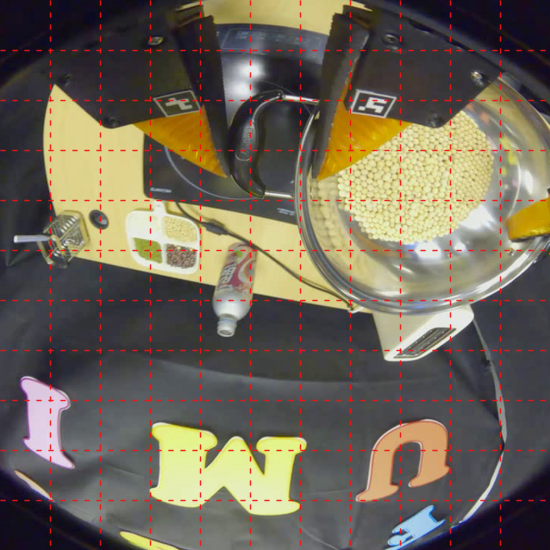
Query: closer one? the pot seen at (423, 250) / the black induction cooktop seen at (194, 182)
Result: pot
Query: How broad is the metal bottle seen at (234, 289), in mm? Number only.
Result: 61
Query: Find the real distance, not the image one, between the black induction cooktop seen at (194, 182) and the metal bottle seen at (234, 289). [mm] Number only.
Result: 195
